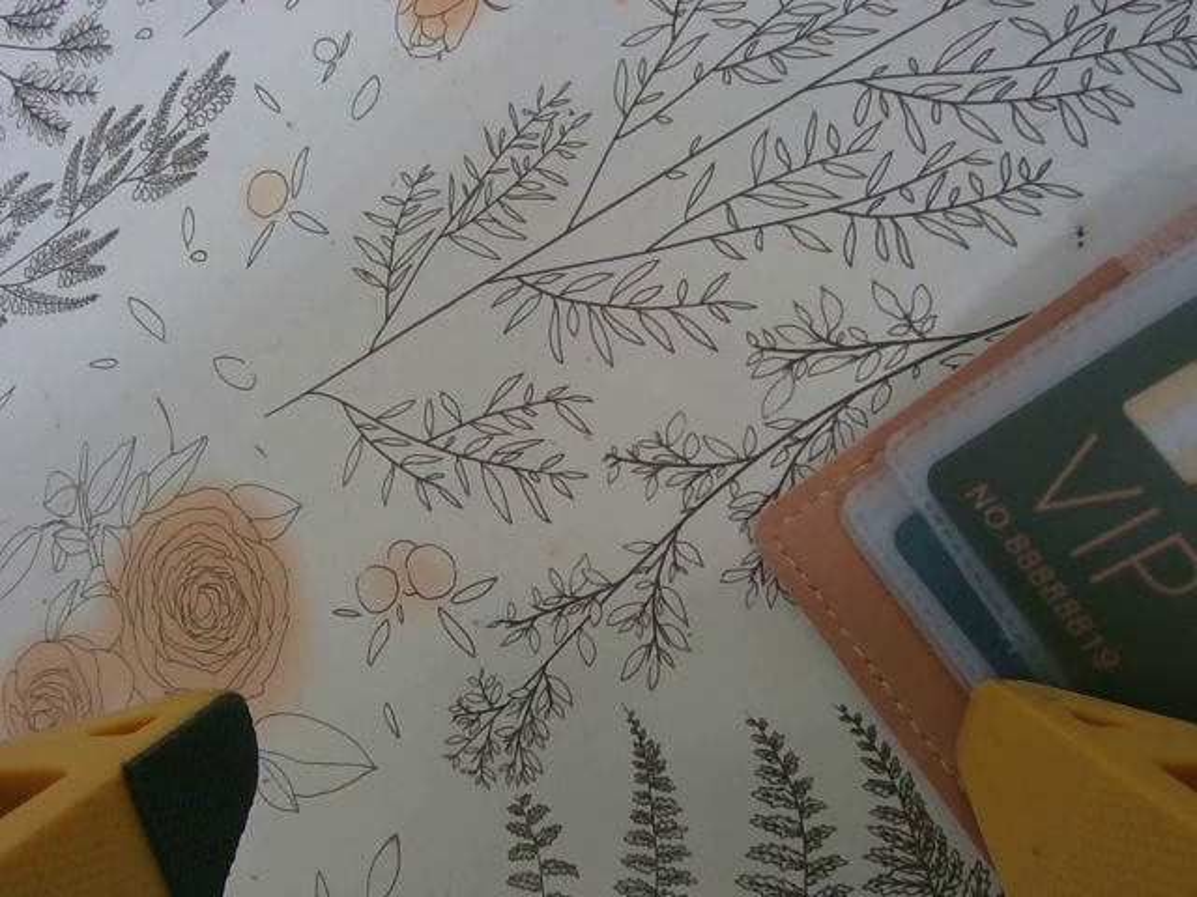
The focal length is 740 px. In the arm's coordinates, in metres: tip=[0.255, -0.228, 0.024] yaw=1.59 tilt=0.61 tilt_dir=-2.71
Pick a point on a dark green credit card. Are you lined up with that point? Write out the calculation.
Dark green credit card: at (1095, 477)
Going straight down, the gripper lands at: (639, 692)
Offset right in the image ≈ 0.059 m
Offset up in the image ≈ 0.030 m
Image right, in the arm's axes = (cos(yaw), sin(yaw)) = (cos(1.59), sin(1.59)) = (-0.019, 1.000)
Image up, in the arm's axes = (-sin(yaw), cos(yaw)) = (-1.000, -0.019)
Move = offset right * image right + offset up * image up = 0.059 * (-0.019, 1.000) + 0.030 * (-1.000, -0.019) = (-0.031, 0.058) m
New position = tip + move = (0.255, -0.228) + (-0.031, 0.058) = (0.224, -0.170) m
Distance to move = sqrt((-0.031)^2 + 0.058^2) = 0.066 m
Lined up (within 0.02 m)? 0.066 >= 0.02, so no
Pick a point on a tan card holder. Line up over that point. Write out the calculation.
Tan card holder: at (840, 563)
Going straight down, the gripper lands at: (639, 692)
Offset right in the image ≈ 0.029 m
Offset up in the image ≈ 0.019 m
Image right, in the arm's axes = (cos(yaw), sin(yaw)) = (cos(1.59), sin(1.59)) = (-0.019, 1.000)
Image up, in the arm's axes = (-sin(yaw), cos(yaw)) = (-1.000, -0.019)
Move = offset right * image right + offset up * image up = 0.029 * (-0.019, 1.000) + 0.019 * (-1.000, -0.019) = (-0.020, 0.029) m
New position = tip + move = (0.255, -0.228) + (-0.020, 0.029) = (0.235, -0.199) m
Distance to move = sqrt((-0.020)^2 + 0.029^2) = 0.035 m
Lined up to begin with (within 0.02 m)? 0.035 >= 0.02, so no
